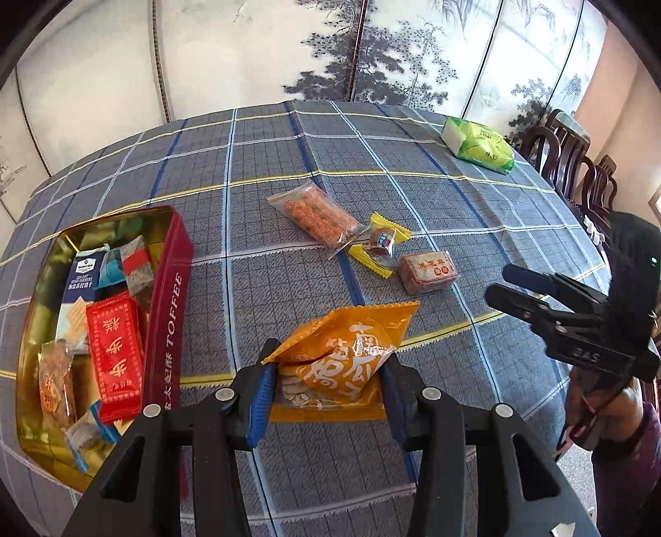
The estimated depth of the point at (522, 211) from the camera is 32.7 cm.
The depth at the point at (129, 188) is 26.2 cm.
Of the point at (337, 376) and the point at (493, 118), the one in front from the camera's view is the point at (337, 376).
Seen from the camera, the point at (493, 191) lies at a depth of 33.7 cm.
The depth of the point at (285, 185) is 27.8 cm.
